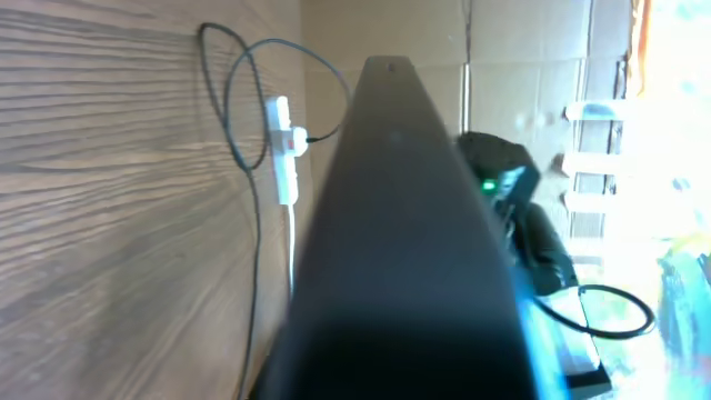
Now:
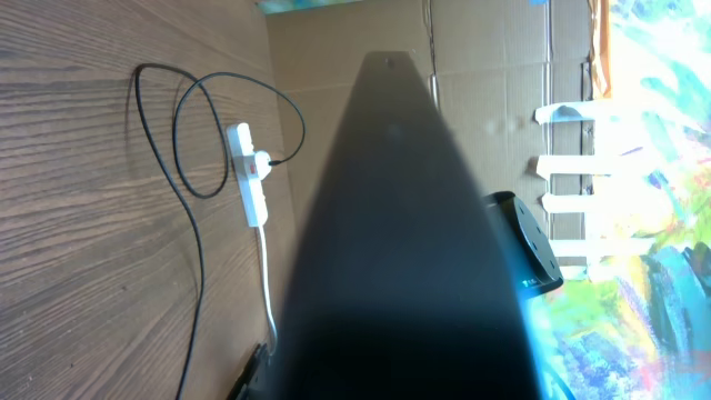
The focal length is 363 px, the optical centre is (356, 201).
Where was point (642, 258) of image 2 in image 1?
[658, 261]
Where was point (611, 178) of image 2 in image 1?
[635, 179]
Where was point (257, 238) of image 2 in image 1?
[285, 217]
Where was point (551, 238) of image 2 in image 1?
[570, 236]
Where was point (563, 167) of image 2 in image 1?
[589, 165]
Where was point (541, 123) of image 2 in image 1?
[571, 120]
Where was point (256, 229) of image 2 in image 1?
[285, 207]
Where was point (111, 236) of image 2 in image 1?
[173, 199]
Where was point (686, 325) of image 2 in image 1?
[693, 329]
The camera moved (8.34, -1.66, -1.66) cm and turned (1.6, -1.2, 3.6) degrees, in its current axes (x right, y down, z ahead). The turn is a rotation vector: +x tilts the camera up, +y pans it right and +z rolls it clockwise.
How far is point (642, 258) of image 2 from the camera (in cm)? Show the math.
Match in image 1: (658, 261)
Lens distortion: small
With the camera's turn undone = (658, 261) rotated by (-1.6, 1.2, -3.6) degrees = (676, 253)
Shift in x = 676 − 642 = 34 px
Pixels from centre = 676 − 356 = 320 px
Depth = (focal length × move right − pixels from centre × move ahead) ÷ shift = (363 × 8.34 − 320 × (-1.66)) ÷ 34 = (3027.42 − (-531.2)) ÷ 34 = 3558.62 ÷ 34 = 104.7 cm
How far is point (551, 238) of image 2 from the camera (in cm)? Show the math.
Match in image 1: (570, 236)
Lens distortion: small
With the camera's turn undone = (570, 236) rotated by (-1.6, 1.2, -3.6) degrees = (583, 233)
Shift in x = 583 − 551 = 32 px
Pixels from centre = 583 − 356 = 227 px
Depth = (focal length × move right − pixels from centre × move ahead) ÷ shift = (363 × 8.34 − 227 × (-1.66)) ÷ 32 = (3027.42 − (-376.82)) ÷ 32 = 3404.24 ÷ 32 = 106.4 cm
